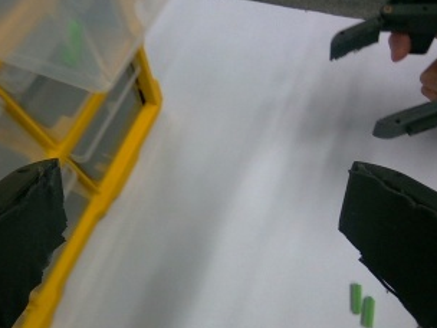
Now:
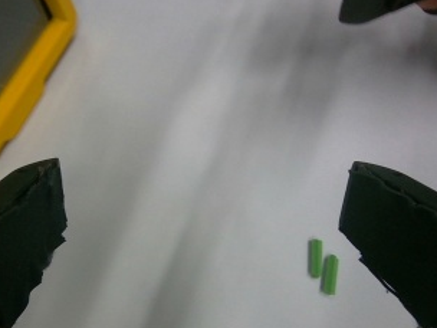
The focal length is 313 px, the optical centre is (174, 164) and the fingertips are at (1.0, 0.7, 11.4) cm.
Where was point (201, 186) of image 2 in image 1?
[262, 236]
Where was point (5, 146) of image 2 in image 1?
[111, 203]
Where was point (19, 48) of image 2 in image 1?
[124, 128]
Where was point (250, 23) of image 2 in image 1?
[298, 101]
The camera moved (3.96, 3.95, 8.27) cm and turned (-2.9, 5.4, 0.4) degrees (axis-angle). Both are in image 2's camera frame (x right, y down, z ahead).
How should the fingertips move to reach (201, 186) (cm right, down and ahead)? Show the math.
Same point in image 1: (262, 236)
Lens distortion: small
Without the rotation = (262, 236) rotated by (2.9, -5.4, -0.4) degrees = (231, 218)
Parallax in y = 218 − 186 = 32 px
Pixels from centre = 218 − 164 = 54 px
Depth = (focal length × move down − pixels from centre × move ahead) ÷ parallax = (313 × 3.95 − 54 × 8.27) ÷ 32 = (1236.35 − 446.58) ÷ 32 = 789.77 ÷ 32 = 24.7 cm
Right of the camera = (x − centre x) × depth ÷ focal length = (201 − 174) × 24.7 ÷ 313 = 2.1 cm
Down from the camera = (y − centre y) × depth ÷ focal length = (186 − 164) × 24.7 ÷ 313 = 1.7 cm
Offset = (right, down, depth) − fingertips = (2.1, 1.7, 24.7) − (1.0, 0.7, 11.4) = (1.1, 1.0, 13.3) cm
If I closed now, would that point be between the fingertips? no
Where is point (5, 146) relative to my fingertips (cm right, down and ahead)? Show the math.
Same point in image 1: (111, 203)
Lens distortion: small
Without the rotation = (111, 203) rotated by (2.9, -5.4, -0.4) degrees = (80, 188)
Parallax in x = 80 − 5 = 75 px
Pixels from centre = 80 − 174 = -94 px
Depth = (focal length × move right − pixels from centre × move ahead) ÷ parallax = (313 × 3.96 − (-94) × 8.27) ÷ 75 = (1239.48 − (-777.38)) ÷ 75 = 2016.86 ÷ 75 = 26.9 cm
Right of the camera = (x − centre x) × depth ÷ focal length = (5 − 174) × 26.9 ÷ 313 = -14.5 cm
Down from the camera = (y − centre y) × depth ÷ focal length = (146 − 164) × 26.9 ÷ 313 = -1.5 cm
Offset = (right, down, depth) − fingertips = (-14.5, -1.5, 26.9) − (1.0, 0.7, 11.4) = (-15.5, -2.2, 15.5) cm
If I closed now, would that point be between the fingertips? no
